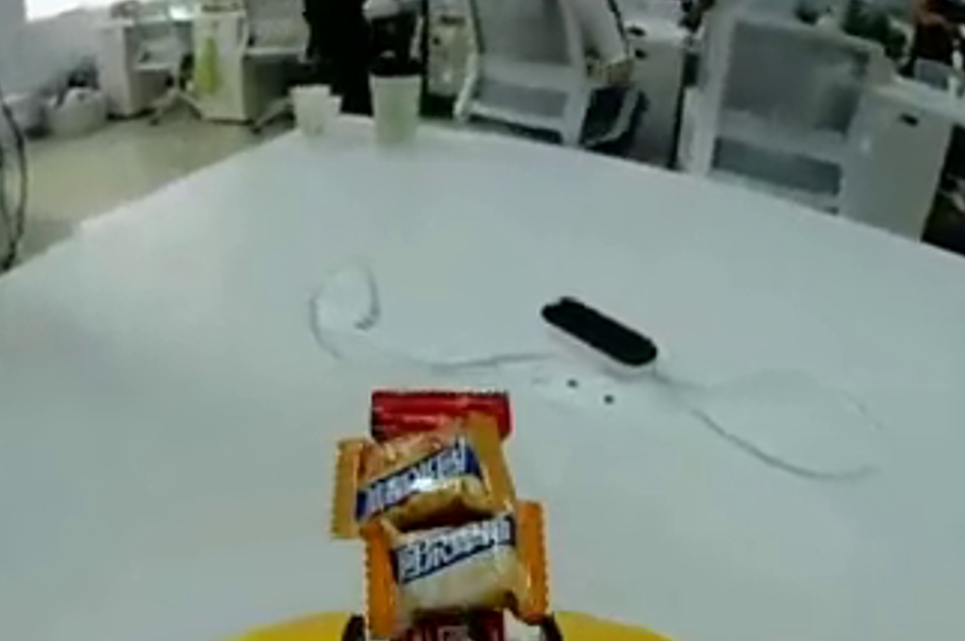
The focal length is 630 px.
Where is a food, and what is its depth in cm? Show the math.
Pixel: (439, 477)
Edge pixels: (332, 495), (503, 460)
Apparent size = √((503 - 332)² + (495 - 460)²) = 175 px
Actual size ≈ 4.0 cm
Distance = focal length × actual size / apparent size = 630 × 4.0 / 175 = 14.4 cm
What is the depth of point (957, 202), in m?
2.158
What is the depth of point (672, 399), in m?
0.493
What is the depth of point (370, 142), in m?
1.042
